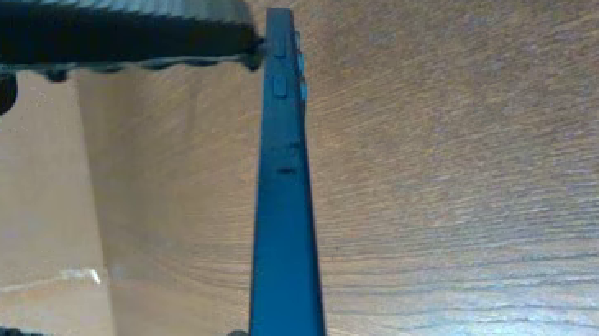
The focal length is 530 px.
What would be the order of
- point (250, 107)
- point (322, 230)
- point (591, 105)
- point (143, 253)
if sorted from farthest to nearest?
point (143, 253)
point (250, 107)
point (322, 230)
point (591, 105)

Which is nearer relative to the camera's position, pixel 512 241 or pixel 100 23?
pixel 100 23

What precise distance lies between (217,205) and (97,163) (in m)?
0.39

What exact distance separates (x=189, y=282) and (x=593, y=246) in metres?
0.38

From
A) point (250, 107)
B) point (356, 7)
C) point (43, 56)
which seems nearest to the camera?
point (43, 56)

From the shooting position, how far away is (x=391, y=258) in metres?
0.25

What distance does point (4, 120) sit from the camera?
2.386ft

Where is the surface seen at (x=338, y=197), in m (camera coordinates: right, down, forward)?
(0.020, 0.015, 0.279)

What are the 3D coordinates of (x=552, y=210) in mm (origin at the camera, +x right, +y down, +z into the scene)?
(84, 14, 179)

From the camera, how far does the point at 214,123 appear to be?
0.40 meters

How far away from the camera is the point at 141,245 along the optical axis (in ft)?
1.96

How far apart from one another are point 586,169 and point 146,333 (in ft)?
1.88

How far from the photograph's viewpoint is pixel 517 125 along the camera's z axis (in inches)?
7.33

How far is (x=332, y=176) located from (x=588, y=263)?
13.5cm

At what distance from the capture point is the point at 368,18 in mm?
242

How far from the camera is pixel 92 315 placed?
74.8 centimetres

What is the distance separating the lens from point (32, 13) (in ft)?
0.21

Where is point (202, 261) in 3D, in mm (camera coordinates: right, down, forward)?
(-82, 79, 450)

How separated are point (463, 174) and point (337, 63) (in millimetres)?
92

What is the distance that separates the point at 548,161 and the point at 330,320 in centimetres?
16.4

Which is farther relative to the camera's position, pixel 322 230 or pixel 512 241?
pixel 322 230

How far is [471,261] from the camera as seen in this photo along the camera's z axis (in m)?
0.21

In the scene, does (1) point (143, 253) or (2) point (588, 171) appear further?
(1) point (143, 253)
